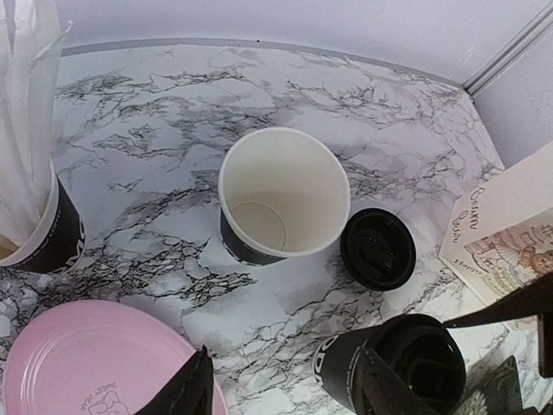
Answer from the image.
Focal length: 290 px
Estimate the distance between the camera and point (x=470, y=387).
1. 0.286 m
2. 0.145 m
1.
Is it the case that point (x=126, y=131) is closer to the camera than point (x=168, y=361)?
1. No
2. Yes
1.
Tell me how far into the scene point (x=524, y=235) sits, measured from the camera.
1. 0.112 m
2. 0.231 m
2.
Looking at this photo, what's the depth of point (x=73, y=19)?
1. 0.481 m
2. 0.266 m
2.
Range to point (x=174, y=288)?
1. 0.239 m
2. 0.130 m
1.
Not the pixel distance, the real one: how far is point (x=126, y=131) from point (x=332, y=168)?
1. 0.223 m
2. 0.145 m
1.
